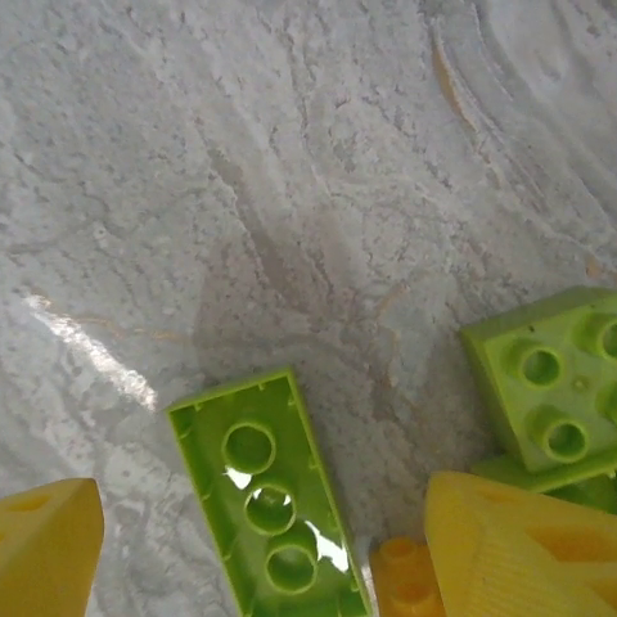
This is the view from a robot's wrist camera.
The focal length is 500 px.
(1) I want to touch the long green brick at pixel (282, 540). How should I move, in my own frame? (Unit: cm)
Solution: right by 0.5 cm, then down by 3.1 cm, then forward by 1.7 cm
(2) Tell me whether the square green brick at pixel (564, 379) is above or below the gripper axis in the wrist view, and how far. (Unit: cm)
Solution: up by 1.4 cm
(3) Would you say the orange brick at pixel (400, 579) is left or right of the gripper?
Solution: right
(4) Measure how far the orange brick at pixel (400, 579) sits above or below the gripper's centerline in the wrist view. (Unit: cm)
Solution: down by 3.4 cm
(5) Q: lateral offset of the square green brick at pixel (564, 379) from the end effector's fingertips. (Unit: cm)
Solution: right by 6.4 cm
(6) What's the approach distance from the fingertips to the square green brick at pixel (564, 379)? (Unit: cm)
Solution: 1.9 cm
